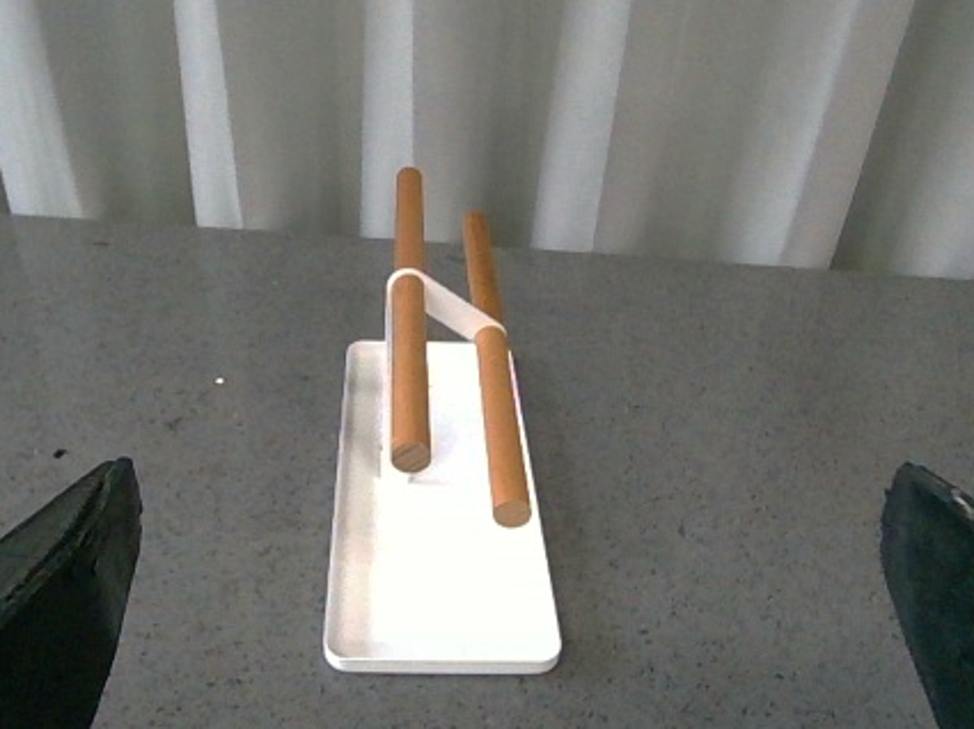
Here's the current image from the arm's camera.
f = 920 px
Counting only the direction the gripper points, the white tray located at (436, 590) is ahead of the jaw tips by 9.3 inches.
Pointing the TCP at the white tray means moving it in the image down.
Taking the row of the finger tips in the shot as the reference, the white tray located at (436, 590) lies below it.
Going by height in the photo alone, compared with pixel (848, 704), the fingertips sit higher.
